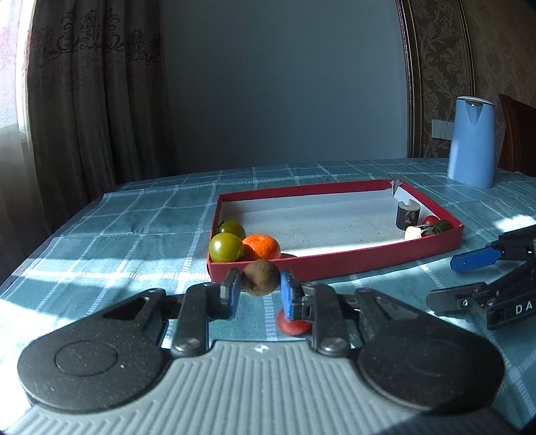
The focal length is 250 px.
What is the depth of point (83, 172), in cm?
71.5
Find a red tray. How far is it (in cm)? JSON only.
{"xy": [339, 228], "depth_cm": 32.9}
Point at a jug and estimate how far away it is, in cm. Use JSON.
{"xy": [471, 156], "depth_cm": 44.8}
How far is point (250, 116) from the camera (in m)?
1.171
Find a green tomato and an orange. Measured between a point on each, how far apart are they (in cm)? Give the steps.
Green tomato: at (226, 248), depth ≈ 22.6 cm
Orange: at (259, 247), depth ≈ 24.4 cm
Difference across the image ≈ 3.0 cm
Depth difference = 24.4 - 22.6 = 1.8 cm
Straight-line distance = √(difference across the image² + depth difference²) = √(3.0² + 1.8²) = 3.5 cm
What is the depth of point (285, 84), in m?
1.077
